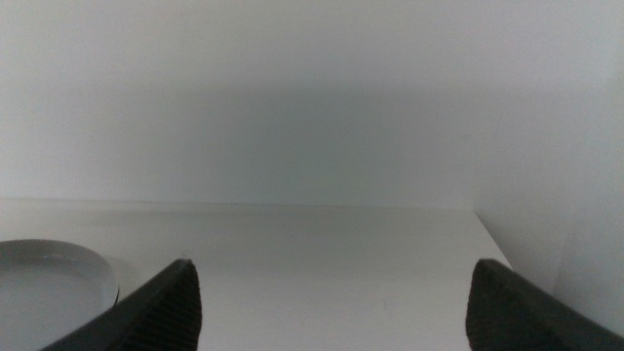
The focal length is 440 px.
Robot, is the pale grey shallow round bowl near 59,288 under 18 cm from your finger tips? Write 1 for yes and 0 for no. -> 0
